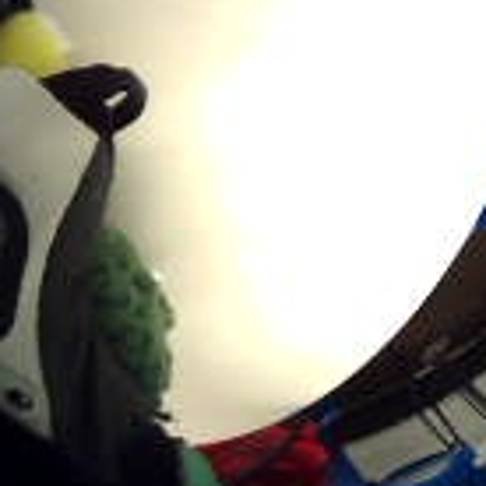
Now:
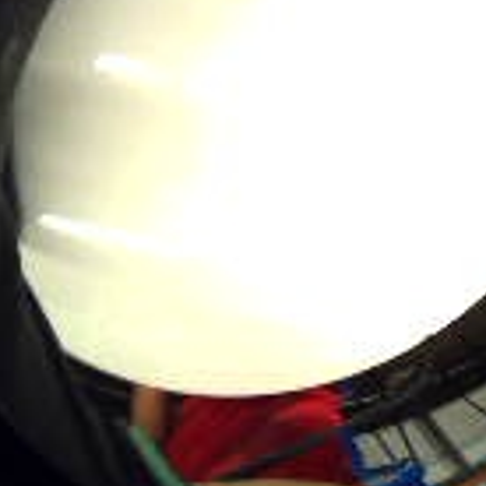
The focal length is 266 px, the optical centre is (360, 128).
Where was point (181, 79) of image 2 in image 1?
out of view
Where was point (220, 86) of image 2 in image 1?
out of view
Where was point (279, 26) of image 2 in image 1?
out of view
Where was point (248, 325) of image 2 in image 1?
out of view
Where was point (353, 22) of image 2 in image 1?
out of view
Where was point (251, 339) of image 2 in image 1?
out of view
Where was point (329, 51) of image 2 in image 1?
out of view
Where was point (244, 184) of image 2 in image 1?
out of view
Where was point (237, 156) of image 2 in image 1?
out of view
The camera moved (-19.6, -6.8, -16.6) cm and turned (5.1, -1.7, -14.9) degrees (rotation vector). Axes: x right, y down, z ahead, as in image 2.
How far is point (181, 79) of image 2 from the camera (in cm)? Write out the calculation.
Match in image 1: out of view, so can't triangulate
Estimated depth ≈ 12.7 cm
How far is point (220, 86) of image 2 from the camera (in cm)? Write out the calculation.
Match in image 1: out of view, so can't triangulate
Estimated depth ≈ 13.7 cm
